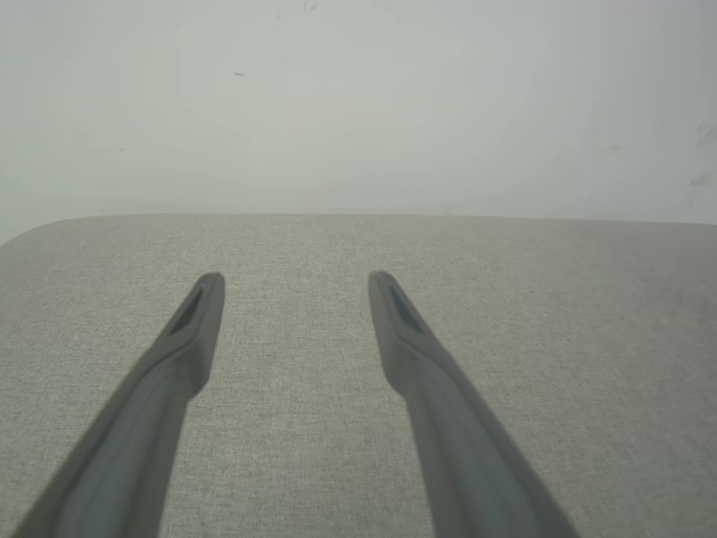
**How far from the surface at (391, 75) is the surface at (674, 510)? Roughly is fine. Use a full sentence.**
In the real scene, the surface at (674, 510) and the surface at (391, 75) are separated by 57 cm, point to point.

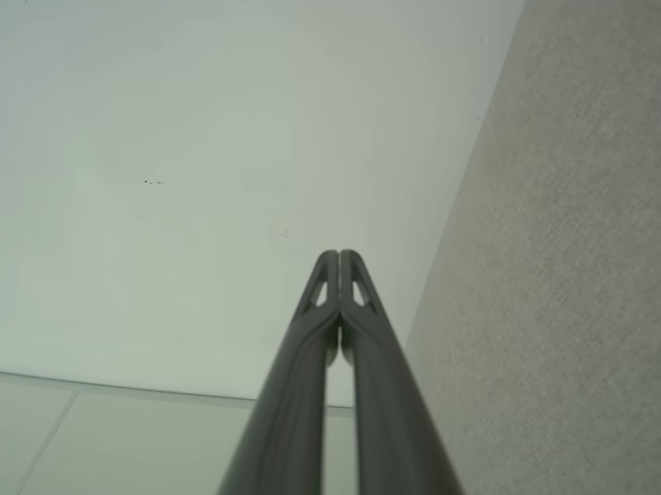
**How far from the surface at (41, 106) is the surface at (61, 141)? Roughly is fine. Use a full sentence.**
In the real scene, the surface at (61, 141) and the surface at (41, 106) are separated by 6 cm, point to point.

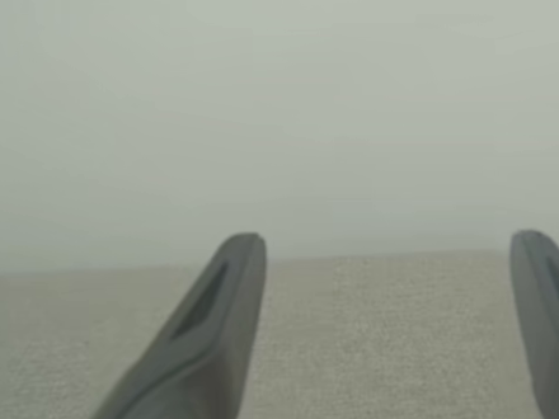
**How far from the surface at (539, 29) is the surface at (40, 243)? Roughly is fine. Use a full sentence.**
In the real scene, the surface at (40, 243) and the surface at (539, 29) are separated by 50 cm, point to point.

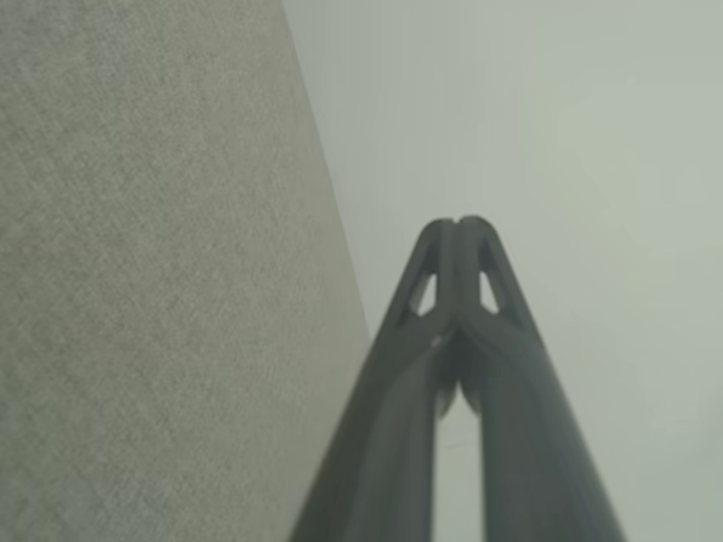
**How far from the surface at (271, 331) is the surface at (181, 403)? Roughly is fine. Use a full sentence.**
In the real scene, the surface at (181, 403) and the surface at (271, 331) are separated by 8 cm, point to point.

